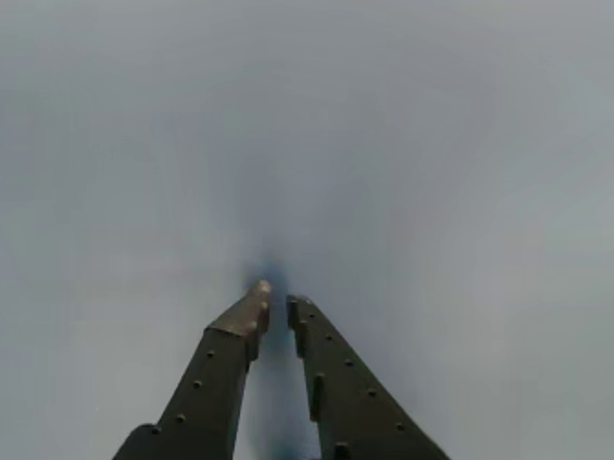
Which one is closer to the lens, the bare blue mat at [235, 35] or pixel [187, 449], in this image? pixel [187, 449]
